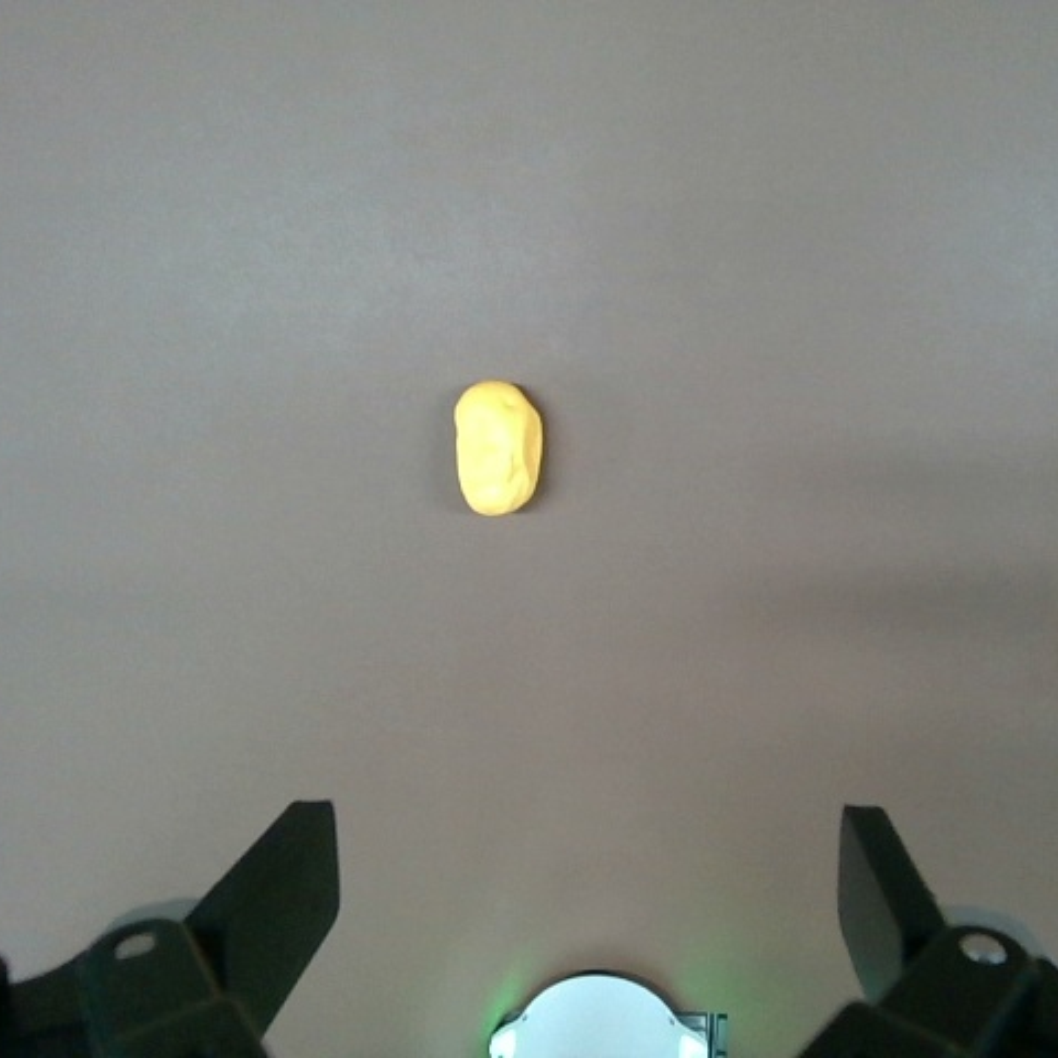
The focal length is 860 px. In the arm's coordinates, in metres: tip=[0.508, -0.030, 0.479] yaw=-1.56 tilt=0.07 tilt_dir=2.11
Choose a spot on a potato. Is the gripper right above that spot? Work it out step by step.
Potato: at (499, 448)
Where the gripper would land: (671, 540)
Error right in the image ≈ -0.114 m
Error up in the image ≈ 0.072 m
Image right, in the arm's axes = (cos(yaw), sin(yaw)) = (cos(-1.56), sin(-1.56)) = (0.011, -1.000)
Image up, in the arm's axes = (-sin(yaw), cos(yaw)) = (1.000, 0.011)
Move = error right × image right + error up × image up = -0.114 × (0.011, -1.000) + 0.072 × (1.000, 0.011) = (0.071, 0.115) m
Target = tip + move = (0.508, -0.030) + (0.071, 0.115) = (0.579, 0.085) m
Distance to move = √(0.071² + 0.115²) = 0.135 m
Lined up (within 0.02 m)? 0.135 ≥ 0.02, so no
